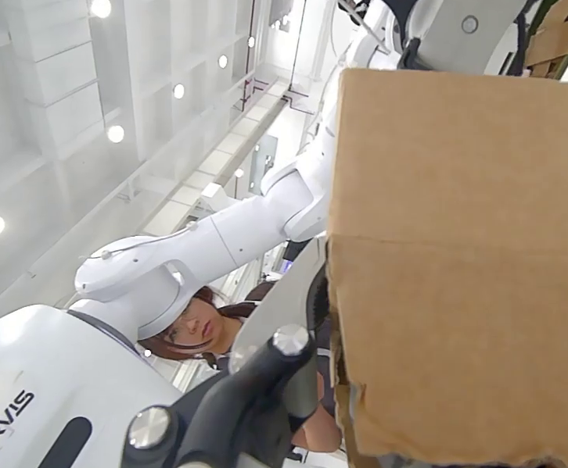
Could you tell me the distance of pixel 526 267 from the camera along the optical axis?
6.7cm

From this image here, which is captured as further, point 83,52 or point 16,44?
point 83,52

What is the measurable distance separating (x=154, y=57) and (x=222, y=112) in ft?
5.654

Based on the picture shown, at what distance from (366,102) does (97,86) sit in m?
5.958

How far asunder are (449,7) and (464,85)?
0.102 meters

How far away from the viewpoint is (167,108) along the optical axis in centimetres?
619.5

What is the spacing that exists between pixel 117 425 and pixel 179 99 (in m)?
6.669

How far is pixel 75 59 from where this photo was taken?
4818mm

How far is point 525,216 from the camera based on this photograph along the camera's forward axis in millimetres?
74

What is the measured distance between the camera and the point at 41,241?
5093mm

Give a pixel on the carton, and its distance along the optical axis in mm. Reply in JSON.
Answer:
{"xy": [509, 276], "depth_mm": 67}

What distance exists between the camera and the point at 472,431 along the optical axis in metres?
0.056

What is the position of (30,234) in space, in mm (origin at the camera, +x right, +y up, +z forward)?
(-3082, 7, 4961)

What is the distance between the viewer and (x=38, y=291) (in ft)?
16.373

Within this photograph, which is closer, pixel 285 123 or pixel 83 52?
pixel 83 52

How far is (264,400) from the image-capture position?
0.077 meters

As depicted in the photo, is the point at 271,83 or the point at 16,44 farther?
the point at 271,83

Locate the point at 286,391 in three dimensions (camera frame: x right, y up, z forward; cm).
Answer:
(0.0, -3.4, 8.2)
